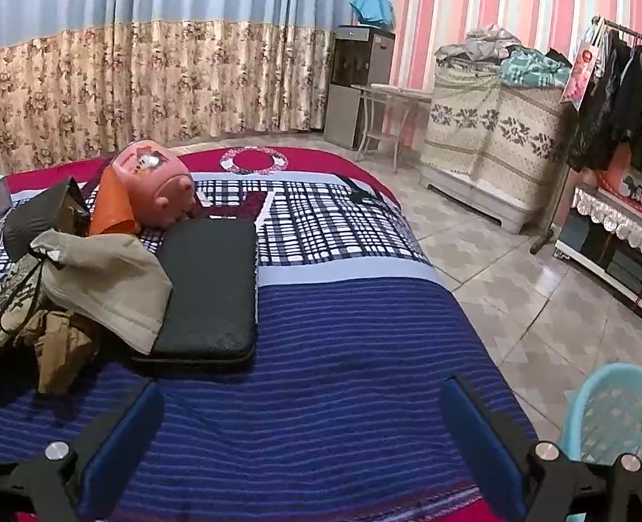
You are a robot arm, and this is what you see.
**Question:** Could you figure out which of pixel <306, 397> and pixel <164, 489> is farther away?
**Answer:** Pixel <306, 397>.

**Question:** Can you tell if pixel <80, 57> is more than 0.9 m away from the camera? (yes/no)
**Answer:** Yes.

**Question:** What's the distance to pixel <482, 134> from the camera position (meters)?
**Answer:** 1.66 m.

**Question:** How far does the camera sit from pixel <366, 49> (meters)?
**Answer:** 2.29 m.

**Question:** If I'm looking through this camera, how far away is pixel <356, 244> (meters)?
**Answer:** 0.31 m.

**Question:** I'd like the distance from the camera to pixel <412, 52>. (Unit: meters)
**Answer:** 2.28 m.

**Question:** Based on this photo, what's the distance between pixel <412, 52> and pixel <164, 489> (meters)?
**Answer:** 2.88 m.

